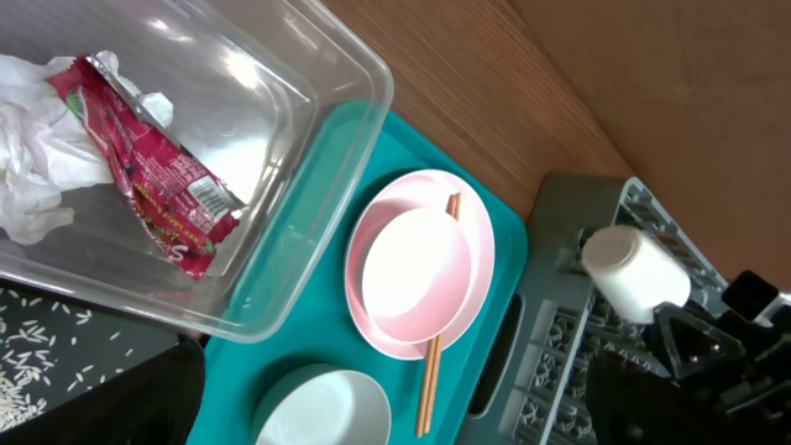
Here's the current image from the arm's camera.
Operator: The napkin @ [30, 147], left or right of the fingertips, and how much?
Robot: left: 19.3 centimeters
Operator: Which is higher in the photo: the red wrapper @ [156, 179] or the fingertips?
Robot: the red wrapper @ [156, 179]
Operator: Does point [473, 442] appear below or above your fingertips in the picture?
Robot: below
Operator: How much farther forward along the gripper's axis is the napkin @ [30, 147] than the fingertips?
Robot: ~13.5 centimeters
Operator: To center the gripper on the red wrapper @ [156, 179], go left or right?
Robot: left
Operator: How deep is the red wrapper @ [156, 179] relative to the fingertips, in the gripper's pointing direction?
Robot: ~16.1 centimeters
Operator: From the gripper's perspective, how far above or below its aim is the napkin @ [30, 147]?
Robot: up: 1.6 centimeters
